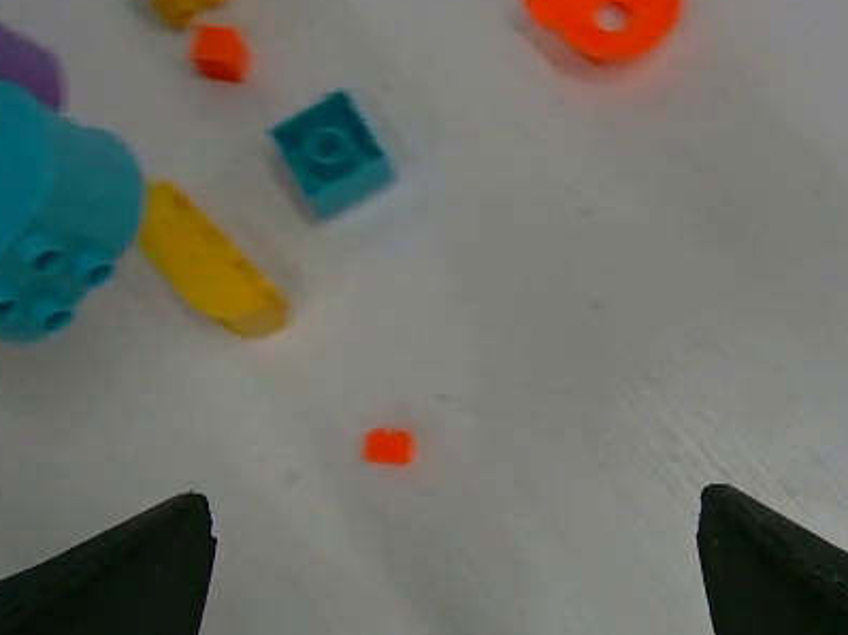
If only the right half of the picture were kept, would the tiny orange block seen at column 220, row 54 be cropped out?
Yes.
To drag a selection box from the center of the tiny orange block seen at column 220, row 54 to the center of the teal lego seen at column 7, row 207 in top-origin pixel coordinates, would the y displacement be negative or positive?
Positive.
If the teal lego seen at column 7, row 207 is tapped gently on its right side as the camera sees it, so it shifts a bit, are the tiny orange block seen at column 220, row 54 and the teal lego seen at column 7, row 207 closer together or further apart afterwards?
Further apart.
Turning the photo upside down by spinning it 180 degrees, on which side would the teal lego seen at column 7, row 207 appear, right or left?
Right.
For the sentence 'the tiny orange block seen at column 220, row 54 is ___ than the teal lego seen at column 7, row 207', which word would give a wrong statement, bigger or smaller?
Bigger.
